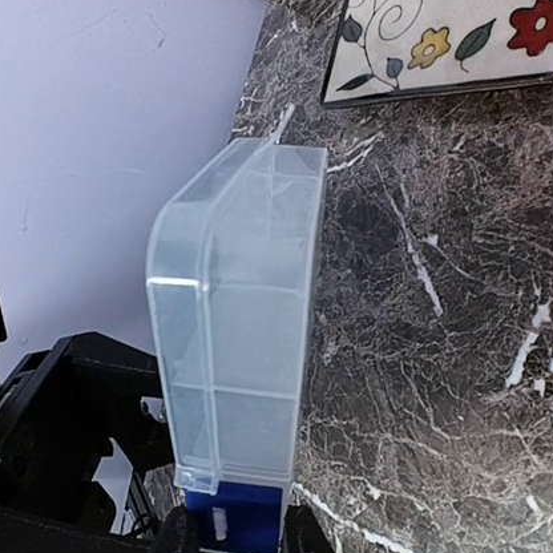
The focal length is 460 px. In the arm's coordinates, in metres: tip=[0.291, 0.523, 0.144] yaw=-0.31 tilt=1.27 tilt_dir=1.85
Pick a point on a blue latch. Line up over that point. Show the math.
Blue latch: pixel (230, 517)
Where the gripper would land: (240, 526)
Error right in the picture ≈ 0.008 m (measured in the arm's xy plane; from this camera angle, the point appears left of the landing spot)
Error up in the picture ≈ 0.002 m
Picture right, in the arm's axes = (cos(yaw), sin(yaw)) = (cos(-0.31), sin(-0.31)) = (0.952, -0.305)
Picture up, in the arm's axes = (-sin(yaw), cos(yaw)) = (0.305, 0.952)
Move = error right × picture right + error up × picture up = 0.008 × (0.952, -0.305) + 0.002 × (0.305, 0.952) = (0.008, -0.001) m
New position = tip + move = (0.291, 0.523) + (0.008, -0.001) = (0.299, 0.522) m
Length of the move = √(0.008² + (-0.001)²) = 0.008 m
Lined up before the move (within 0.02 m)? 0.008 < 0.02, so yes
